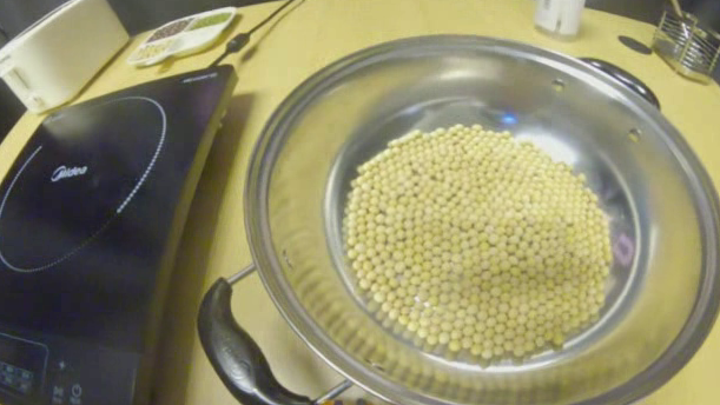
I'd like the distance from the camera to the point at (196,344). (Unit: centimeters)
The point at (196,344) sits about 21.4 cm away.
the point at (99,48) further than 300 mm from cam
Yes
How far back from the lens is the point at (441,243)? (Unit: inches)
9.4 in from the camera.
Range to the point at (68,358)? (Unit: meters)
0.160 m, roughly.
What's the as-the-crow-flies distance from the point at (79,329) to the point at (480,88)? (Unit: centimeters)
Looks like 33.9 cm.
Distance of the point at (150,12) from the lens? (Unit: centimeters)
Maybe 53.5 cm.
